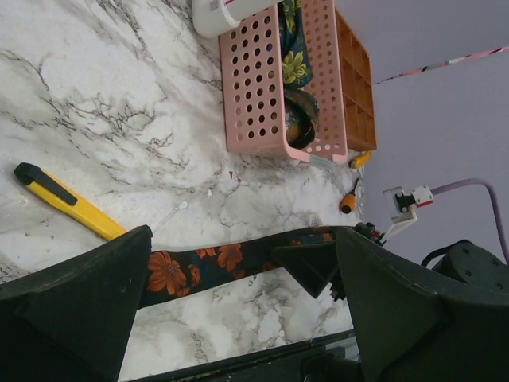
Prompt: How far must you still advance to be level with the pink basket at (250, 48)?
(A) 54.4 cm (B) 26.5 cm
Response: B

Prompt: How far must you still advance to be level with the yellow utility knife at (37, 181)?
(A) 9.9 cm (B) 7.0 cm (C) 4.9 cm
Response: C

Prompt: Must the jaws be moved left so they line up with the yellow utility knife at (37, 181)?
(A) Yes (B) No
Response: A

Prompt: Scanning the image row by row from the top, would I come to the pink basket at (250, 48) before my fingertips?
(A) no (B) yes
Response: B

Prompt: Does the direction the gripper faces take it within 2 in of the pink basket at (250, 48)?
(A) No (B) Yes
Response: B

